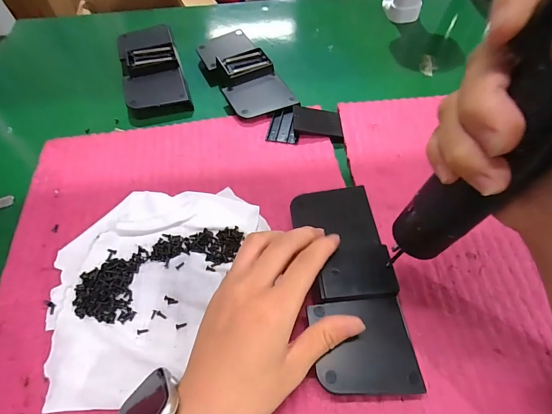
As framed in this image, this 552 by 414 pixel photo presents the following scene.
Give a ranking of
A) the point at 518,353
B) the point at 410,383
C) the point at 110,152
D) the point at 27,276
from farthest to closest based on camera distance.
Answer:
1. the point at 110,152
2. the point at 27,276
3. the point at 518,353
4. the point at 410,383

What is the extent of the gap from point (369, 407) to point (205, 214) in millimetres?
200

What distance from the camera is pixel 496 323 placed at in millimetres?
261

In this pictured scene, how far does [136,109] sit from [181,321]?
0.250 meters

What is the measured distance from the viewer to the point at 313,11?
0.491 meters

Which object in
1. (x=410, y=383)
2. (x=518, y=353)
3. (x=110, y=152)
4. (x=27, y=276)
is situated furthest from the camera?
(x=110, y=152)

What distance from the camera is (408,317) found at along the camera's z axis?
0.264 m

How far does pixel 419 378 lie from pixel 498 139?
170mm

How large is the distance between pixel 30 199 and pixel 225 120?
21.1cm

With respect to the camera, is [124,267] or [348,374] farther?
[124,267]

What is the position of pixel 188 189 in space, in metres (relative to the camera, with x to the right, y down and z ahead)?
(-0.087, -0.017, 0.332)

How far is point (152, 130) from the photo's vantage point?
0.375 metres

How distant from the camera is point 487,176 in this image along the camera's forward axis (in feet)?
0.453

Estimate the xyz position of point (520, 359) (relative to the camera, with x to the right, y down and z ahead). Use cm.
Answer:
(18.0, 11.3, 24.7)

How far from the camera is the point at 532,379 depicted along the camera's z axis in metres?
0.239

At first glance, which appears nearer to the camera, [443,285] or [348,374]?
[348,374]

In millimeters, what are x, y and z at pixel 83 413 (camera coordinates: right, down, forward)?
(-136, 146, 236)

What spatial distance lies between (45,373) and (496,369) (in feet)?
1.087

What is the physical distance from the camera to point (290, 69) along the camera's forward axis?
450 millimetres

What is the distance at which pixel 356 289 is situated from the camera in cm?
24.8

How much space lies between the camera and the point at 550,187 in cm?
14.1

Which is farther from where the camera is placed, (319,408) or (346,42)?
(346,42)

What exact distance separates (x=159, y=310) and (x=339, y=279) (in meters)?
0.145
